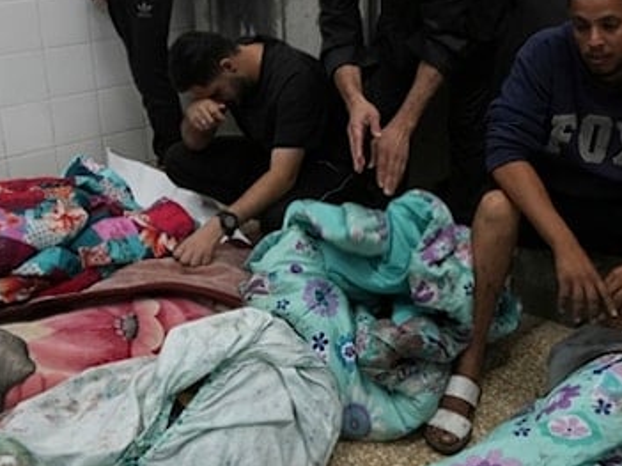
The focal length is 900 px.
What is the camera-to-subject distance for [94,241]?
223cm

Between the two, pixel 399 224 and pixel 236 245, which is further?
pixel 236 245

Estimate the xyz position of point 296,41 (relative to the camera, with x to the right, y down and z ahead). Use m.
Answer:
(-0.04, -0.62, 2.95)

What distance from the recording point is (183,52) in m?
2.32

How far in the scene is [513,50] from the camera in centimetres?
238

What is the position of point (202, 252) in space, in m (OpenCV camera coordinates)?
(-0.25, 0.05, 2.24)

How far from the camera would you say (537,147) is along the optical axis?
196cm

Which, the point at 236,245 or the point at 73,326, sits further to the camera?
the point at 236,245

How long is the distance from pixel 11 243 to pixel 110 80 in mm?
1387

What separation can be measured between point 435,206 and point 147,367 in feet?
2.34

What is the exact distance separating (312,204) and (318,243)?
91 millimetres

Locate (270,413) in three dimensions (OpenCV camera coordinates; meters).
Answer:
(-0.07, 0.33, 1.69)

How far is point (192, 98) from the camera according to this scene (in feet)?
7.99

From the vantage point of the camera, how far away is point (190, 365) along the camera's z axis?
5.74 ft

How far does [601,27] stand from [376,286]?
728 mm

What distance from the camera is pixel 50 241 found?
7.11 feet

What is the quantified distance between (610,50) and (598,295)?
491 millimetres

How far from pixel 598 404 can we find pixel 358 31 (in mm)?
1337

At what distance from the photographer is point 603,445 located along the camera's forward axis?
4.56ft

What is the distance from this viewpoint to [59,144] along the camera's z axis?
3.32 meters
